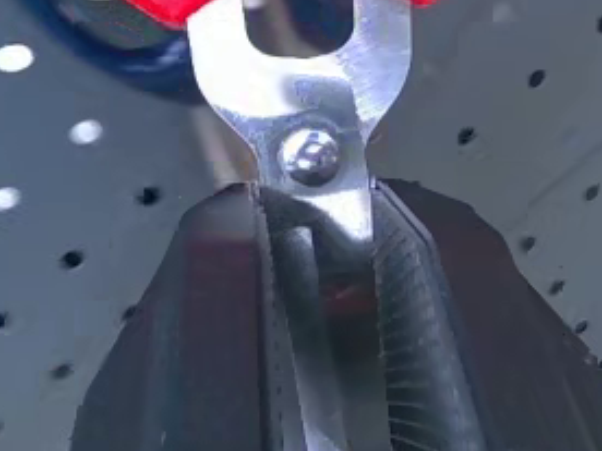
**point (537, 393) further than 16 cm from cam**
No

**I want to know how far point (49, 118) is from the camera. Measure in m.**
I'd estimate 0.177 m.

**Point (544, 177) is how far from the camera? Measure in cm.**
The camera is 24.8 cm from point (544, 177).

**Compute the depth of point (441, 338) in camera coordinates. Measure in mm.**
The depth is 73 mm.

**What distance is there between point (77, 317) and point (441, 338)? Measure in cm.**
Best guess: 15.2 cm.

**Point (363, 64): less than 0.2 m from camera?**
Yes

